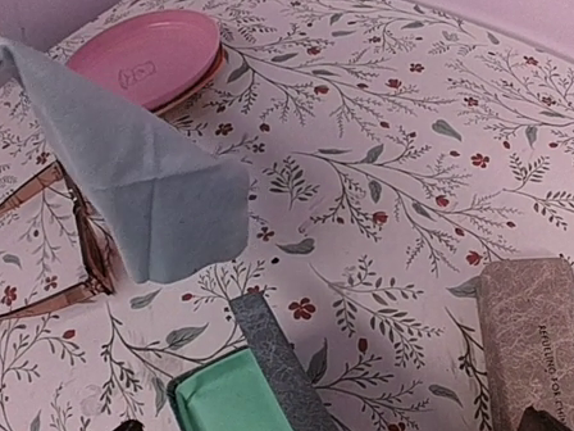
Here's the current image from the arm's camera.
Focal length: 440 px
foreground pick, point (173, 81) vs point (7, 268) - point (7, 268)
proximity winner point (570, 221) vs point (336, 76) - point (570, 221)
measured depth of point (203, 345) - 28.4 cm
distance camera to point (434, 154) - 35.9 cm
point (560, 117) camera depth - 37.2 cm
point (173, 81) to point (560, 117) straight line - 40.0 cm
